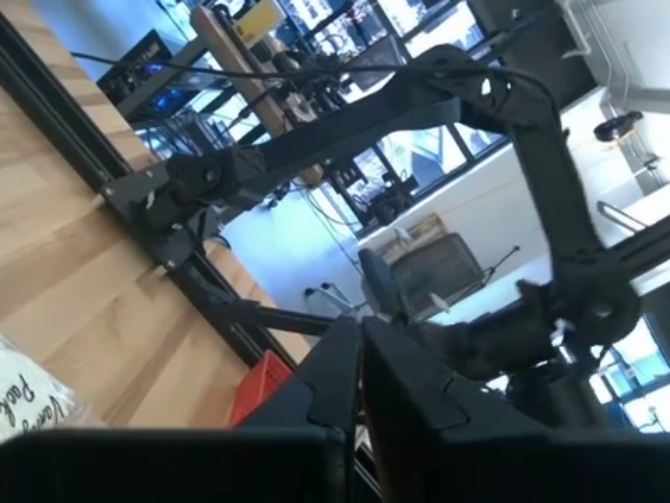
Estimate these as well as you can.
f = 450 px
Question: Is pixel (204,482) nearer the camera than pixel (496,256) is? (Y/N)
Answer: Y

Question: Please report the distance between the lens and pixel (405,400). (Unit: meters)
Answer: about 0.07 metres

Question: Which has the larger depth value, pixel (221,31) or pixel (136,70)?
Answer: pixel (136,70)

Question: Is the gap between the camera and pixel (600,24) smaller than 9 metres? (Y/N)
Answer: Y

